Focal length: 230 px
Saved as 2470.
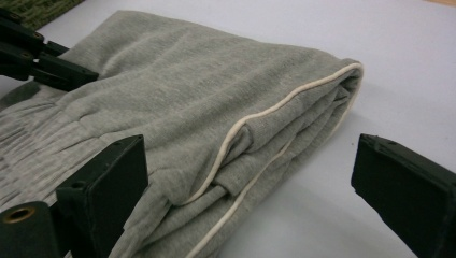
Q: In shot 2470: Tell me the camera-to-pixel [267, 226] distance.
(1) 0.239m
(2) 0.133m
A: (2) 0.133m
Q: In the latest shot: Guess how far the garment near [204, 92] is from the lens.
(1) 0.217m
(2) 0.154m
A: (2) 0.154m
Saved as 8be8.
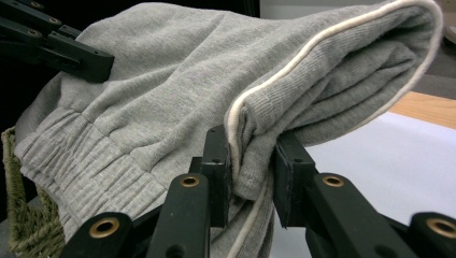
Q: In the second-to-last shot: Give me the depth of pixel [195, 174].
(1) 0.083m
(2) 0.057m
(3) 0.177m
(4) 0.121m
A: (4) 0.121m
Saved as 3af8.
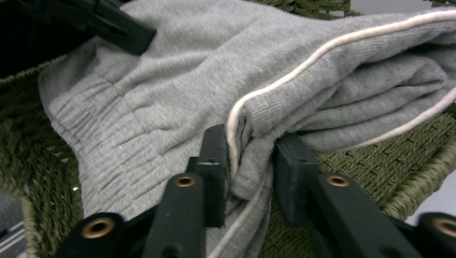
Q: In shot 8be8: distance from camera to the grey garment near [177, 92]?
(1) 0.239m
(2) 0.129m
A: (2) 0.129m
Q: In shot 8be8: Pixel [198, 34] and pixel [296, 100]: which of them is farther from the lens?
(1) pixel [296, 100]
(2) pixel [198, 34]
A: (2) pixel [198, 34]
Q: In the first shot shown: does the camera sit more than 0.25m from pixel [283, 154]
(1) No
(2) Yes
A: (1) No
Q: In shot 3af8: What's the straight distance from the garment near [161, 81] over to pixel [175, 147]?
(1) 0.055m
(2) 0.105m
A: (1) 0.055m
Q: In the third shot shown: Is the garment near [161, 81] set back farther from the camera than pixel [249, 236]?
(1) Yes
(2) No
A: (1) Yes
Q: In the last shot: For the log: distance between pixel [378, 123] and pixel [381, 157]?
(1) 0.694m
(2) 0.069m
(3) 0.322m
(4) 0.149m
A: (4) 0.149m
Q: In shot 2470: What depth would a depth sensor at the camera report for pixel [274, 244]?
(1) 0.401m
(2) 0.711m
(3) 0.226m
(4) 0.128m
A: (4) 0.128m
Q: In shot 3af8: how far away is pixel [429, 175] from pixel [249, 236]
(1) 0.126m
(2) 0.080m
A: (1) 0.126m
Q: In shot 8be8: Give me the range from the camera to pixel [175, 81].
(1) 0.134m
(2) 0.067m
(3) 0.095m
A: (1) 0.134m
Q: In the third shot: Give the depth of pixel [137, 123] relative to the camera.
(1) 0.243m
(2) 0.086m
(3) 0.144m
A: (3) 0.144m
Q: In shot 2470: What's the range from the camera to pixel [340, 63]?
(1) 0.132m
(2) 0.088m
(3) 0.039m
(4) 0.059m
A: (1) 0.132m
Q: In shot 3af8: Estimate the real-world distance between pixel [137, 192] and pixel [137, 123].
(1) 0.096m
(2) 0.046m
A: (2) 0.046m
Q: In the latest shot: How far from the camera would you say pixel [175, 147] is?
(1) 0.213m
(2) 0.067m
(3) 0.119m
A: (3) 0.119m
